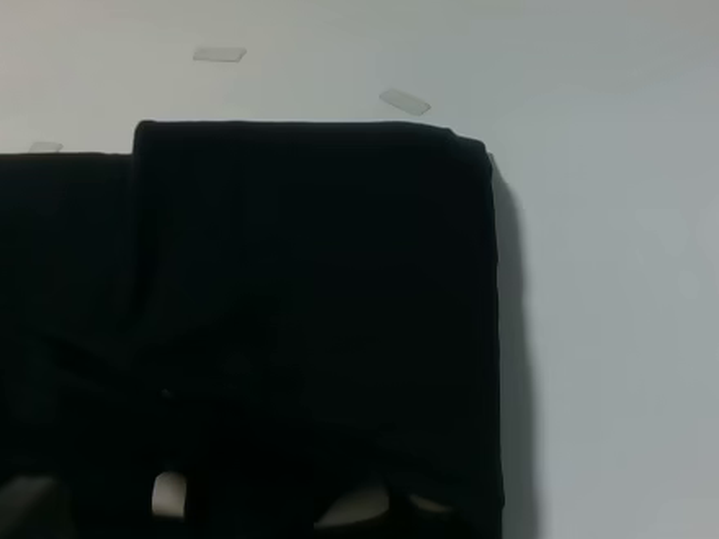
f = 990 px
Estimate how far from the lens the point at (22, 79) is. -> Looks like 638mm.
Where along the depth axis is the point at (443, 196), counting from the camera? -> 479mm.
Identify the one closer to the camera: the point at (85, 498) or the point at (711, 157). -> The point at (85, 498) is closest.
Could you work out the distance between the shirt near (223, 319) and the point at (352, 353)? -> About 60mm, straight-line.
